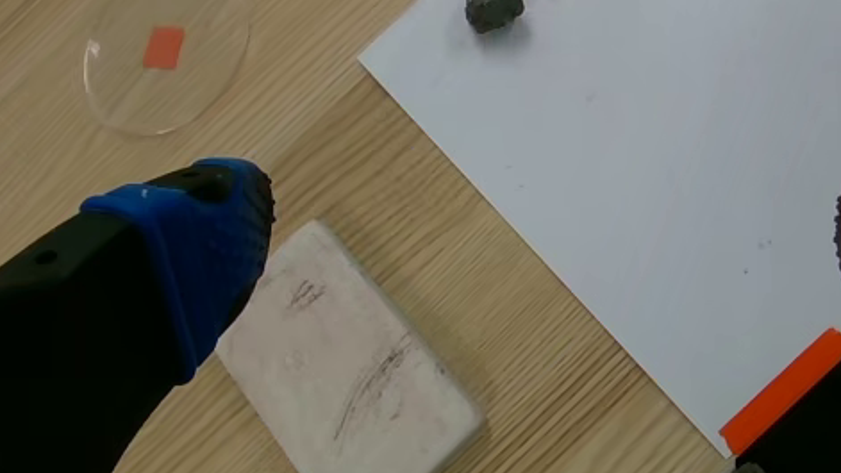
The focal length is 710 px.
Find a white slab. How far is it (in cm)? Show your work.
Pixel: (347, 402)
Endpoints: (273, 434), (406, 321)
Apparent size = √((406 − 273)² + (434 − 321)²) = 175 px
True size ≈ 6.3 cm
Distance = focal length × true size ÷ apparent size = 710 × 6.3 ÷ 175 = 25.6 cm
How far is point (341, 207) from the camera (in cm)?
28.3
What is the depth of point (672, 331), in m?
0.237
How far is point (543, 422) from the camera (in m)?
0.240
